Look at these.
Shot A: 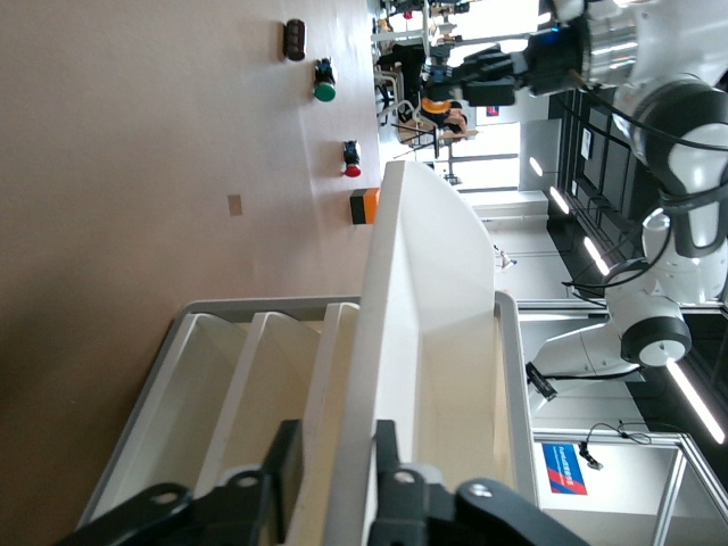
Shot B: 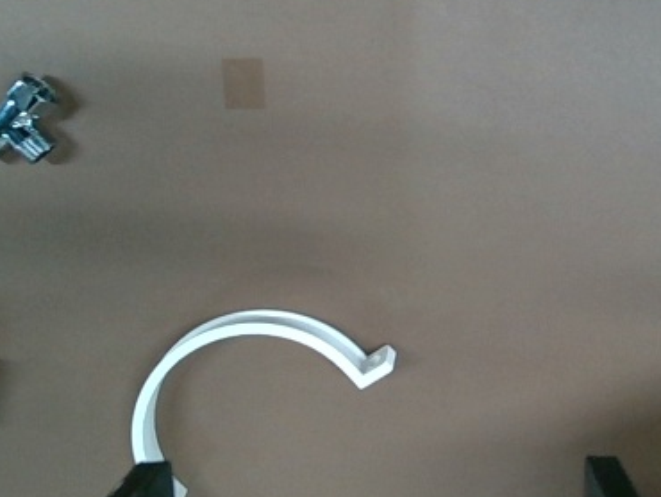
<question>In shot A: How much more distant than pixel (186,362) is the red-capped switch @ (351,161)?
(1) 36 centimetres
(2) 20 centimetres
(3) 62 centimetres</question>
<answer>3</answer>
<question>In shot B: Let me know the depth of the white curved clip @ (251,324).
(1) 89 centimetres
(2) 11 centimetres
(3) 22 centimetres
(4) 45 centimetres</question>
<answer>4</answer>
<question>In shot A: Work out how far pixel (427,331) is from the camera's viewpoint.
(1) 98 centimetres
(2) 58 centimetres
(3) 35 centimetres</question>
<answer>3</answer>
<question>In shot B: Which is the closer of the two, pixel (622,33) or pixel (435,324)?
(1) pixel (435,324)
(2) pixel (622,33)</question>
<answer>2</answer>
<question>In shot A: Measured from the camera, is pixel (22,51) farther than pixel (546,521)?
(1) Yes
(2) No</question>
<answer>1</answer>
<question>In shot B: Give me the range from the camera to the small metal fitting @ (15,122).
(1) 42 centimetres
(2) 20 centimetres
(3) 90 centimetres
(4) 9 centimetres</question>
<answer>1</answer>
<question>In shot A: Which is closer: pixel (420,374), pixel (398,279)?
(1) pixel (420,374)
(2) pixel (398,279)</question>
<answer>2</answer>
